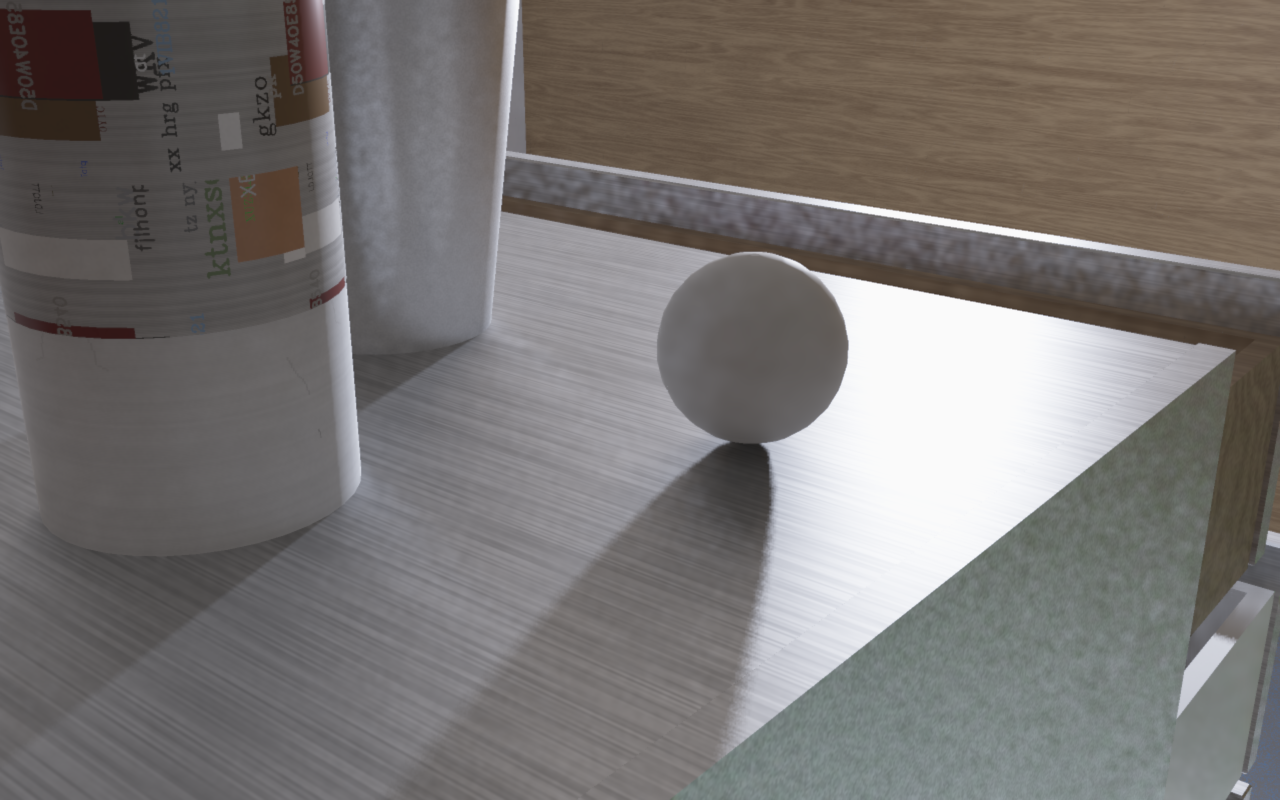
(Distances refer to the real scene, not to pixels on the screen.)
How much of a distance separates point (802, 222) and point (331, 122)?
1.128 ft

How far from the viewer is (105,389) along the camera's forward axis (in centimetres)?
22.7

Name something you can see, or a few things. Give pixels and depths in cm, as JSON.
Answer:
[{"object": "ball", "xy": [752, 348], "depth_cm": 26.3}]

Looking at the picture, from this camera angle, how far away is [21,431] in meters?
0.29

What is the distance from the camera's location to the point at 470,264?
1.129 feet

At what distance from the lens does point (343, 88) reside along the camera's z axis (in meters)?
0.31

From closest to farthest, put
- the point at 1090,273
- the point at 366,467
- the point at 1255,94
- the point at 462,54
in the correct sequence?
the point at 366,467 → the point at 462,54 → the point at 1090,273 → the point at 1255,94

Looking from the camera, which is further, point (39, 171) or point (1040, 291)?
point (1040, 291)

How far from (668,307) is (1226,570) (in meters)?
0.28

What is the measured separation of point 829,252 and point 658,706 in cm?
38.7

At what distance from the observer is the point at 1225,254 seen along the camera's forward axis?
3004mm

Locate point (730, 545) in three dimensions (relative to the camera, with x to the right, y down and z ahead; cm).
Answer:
(1.6, 2.6, 24.2)

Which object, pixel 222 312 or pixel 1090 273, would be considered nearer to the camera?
pixel 222 312

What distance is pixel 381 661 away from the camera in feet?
0.67

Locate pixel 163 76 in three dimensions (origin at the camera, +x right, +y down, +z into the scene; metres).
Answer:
(-0.074, -0.050, 0.211)

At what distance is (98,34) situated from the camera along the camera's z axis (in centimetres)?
20.7

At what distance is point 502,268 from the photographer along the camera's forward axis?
420mm

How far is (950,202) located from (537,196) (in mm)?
2922
